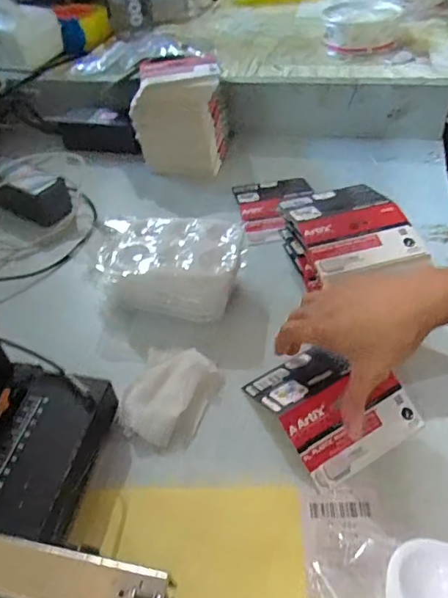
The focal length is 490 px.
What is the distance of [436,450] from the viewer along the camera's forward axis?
15.33 inches

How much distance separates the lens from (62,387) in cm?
40.1

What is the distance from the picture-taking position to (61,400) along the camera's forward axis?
39.5cm

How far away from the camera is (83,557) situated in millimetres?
246

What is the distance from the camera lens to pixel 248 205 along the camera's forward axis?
620mm

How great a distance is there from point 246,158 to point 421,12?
48.1cm

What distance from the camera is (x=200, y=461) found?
397mm

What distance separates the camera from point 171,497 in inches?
14.87

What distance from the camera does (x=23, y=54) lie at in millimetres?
812

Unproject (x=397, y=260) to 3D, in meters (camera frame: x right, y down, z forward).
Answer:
(0.157, -0.035, 0.442)

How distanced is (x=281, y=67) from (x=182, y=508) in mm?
671

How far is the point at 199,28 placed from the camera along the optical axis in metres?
0.966

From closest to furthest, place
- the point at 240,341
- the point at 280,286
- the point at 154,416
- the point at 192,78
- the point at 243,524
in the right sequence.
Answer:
the point at 243,524
the point at 154,416
the point at 240,341
the point at 280,286
the point at 192,78

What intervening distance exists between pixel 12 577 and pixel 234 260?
0.305m

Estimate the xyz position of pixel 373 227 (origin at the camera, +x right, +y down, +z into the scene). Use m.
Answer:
(0.140, -0.067, 0.458)

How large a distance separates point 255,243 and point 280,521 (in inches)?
12.46

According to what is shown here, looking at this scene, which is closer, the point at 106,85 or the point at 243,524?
the point at 243,524

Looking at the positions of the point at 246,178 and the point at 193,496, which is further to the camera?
the point at 246,178

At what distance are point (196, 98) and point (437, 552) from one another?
57.5cm

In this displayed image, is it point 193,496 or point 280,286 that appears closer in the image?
point 193,496

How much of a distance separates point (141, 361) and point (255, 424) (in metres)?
0.129

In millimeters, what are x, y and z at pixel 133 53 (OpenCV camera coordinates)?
(-155, -422, 836)

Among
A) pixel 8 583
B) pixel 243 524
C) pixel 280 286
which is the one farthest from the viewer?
pixel 280 286
